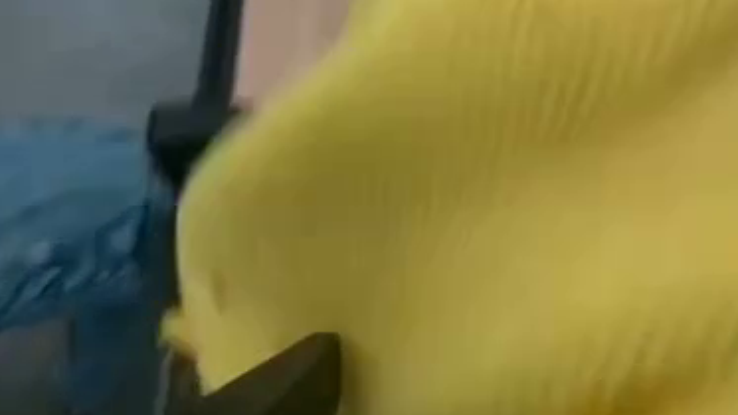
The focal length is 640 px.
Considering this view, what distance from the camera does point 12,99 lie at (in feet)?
4.177

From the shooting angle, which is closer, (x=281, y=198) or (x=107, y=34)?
(x=281, y=198)

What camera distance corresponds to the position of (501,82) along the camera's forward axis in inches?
3.46

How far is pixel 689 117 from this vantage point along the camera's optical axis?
0.263 ft

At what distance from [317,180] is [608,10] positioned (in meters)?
0.049

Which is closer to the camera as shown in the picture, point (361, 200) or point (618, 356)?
point (618, 356)

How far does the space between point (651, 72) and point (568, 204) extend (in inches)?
0.82

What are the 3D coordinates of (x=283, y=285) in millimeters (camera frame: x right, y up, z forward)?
(-14, -13, 111)

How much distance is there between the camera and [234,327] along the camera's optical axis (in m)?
0.118

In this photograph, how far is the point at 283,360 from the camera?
0.306 ft

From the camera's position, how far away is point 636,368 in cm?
7.6

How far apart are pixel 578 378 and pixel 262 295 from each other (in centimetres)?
5.7

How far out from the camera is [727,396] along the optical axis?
0.071m

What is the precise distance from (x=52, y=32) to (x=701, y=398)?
4.832 ft

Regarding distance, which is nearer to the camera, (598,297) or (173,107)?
(598,297)

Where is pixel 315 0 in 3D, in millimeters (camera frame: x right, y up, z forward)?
(-31, 125, 405)

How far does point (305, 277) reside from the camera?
0.358ft

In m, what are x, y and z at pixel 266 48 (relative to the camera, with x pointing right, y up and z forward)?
(-0.058, 0.091, 0.388)

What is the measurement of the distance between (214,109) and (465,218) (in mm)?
288

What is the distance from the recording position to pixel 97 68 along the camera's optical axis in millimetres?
1304

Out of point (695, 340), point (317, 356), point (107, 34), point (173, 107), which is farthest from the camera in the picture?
point (107, 34)

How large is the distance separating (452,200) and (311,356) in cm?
3.1

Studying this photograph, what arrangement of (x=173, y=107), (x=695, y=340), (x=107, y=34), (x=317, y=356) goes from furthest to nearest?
(x=107, y=34) > (x=173, y=107) > (x=317, y=356) > (x=695, y=340)
